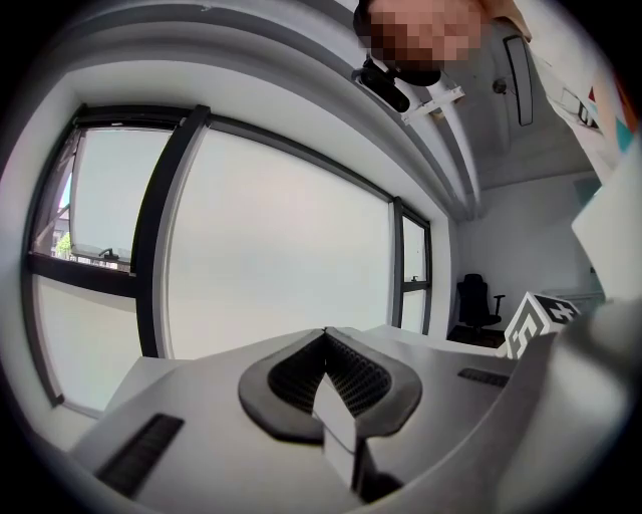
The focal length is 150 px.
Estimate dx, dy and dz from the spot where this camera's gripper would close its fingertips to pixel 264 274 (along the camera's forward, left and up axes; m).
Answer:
(0.614, 0.298, -0.040)

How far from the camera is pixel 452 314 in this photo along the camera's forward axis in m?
1.727

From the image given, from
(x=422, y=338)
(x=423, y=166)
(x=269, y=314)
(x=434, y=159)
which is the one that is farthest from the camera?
(x=423, y=166)

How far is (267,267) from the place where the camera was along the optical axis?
73.5 centimetres

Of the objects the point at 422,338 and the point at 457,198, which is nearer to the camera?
the point at 422,338

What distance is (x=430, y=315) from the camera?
169.2 cm

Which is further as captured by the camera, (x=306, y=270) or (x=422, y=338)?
(x=306, y=270)

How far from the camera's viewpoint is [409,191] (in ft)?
3.996

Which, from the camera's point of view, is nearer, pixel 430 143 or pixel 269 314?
pixel 269 314

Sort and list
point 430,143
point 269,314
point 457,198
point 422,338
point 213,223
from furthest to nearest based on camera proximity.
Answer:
point 457,198 → point 430,143 → point 269,314 → point 213,223 → point 422,338

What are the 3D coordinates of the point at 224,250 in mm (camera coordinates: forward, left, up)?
(623, 450, 25)

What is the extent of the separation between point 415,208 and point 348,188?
96.8 centimetres

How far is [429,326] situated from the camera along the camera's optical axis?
5.479 ft

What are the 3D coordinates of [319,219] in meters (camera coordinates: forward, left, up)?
(0.934, 0.018, 0.230)

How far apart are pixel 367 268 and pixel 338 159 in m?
0.838

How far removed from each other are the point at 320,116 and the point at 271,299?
0.970m

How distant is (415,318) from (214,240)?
215.9 centimetres

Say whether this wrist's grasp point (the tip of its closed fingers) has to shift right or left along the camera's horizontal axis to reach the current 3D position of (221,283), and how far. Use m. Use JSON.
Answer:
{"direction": "left", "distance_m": 0.465}

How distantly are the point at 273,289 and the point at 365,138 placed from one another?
3.233ft

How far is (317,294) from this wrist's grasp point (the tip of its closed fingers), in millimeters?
802

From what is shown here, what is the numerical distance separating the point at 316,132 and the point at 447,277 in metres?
2.081

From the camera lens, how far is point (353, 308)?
41.45 inches

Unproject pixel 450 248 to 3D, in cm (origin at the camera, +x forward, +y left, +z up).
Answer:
(162.6, -167.3, 9.8)

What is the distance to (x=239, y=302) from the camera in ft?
2.111

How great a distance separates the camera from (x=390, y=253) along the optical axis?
1.350 m

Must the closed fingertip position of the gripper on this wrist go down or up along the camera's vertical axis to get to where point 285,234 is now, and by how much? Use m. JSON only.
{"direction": "up", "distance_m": 0.170}

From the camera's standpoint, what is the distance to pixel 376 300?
120.8cm
